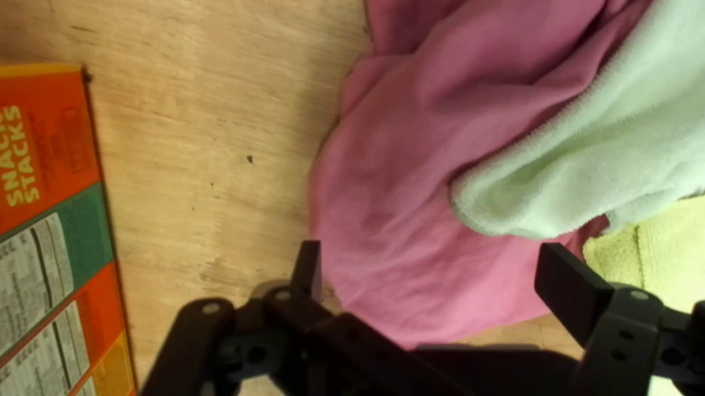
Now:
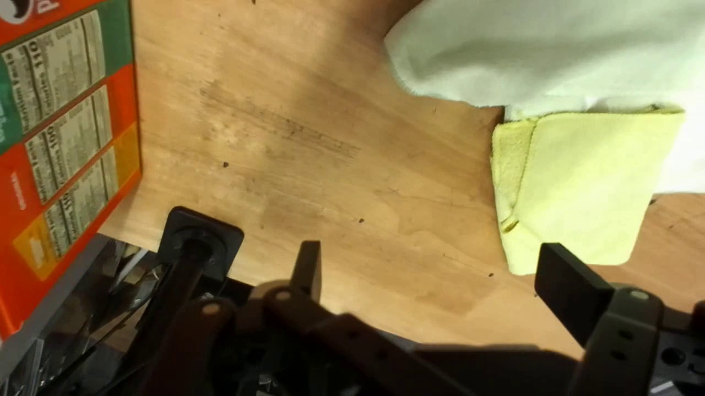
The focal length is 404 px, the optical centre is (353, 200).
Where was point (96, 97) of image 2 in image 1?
[60, 322]
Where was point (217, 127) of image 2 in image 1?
hidden
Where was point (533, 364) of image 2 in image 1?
on the gripper
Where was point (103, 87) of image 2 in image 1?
[72, 304]
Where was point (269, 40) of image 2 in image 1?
[275, 199]
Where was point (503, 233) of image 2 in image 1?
hidden
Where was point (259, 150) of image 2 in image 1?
hidden
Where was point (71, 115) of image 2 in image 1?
[19, 361]
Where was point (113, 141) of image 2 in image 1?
[91, 370]
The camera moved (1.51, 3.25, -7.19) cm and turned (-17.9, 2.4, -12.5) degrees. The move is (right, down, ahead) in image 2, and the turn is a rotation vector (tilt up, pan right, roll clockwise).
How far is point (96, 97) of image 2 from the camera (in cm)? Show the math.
Same point in image 1: (60, 322)
Lens distortion: small
Without the rotation = (60, 322) rotated by (17.9, -2.4, 12.5) degrees = (33, 127)
Parallax in x = 33 - 96 = -63 px
Pixels from centre = 33 - 353 = -320 px
Depth = (focal length × move right - pixels from centre × move ahead) / parallax = (404 × 1.51 - (-320) × (-7.19)) / (-63) = (610.04 - 2300.8) / (-63) = -1690.76 / (-63) = 26.8 cm
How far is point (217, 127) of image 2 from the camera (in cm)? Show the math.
Same point in image 1: hidden, so can't triangulate
Estimated depth ≈ 34.7 cm
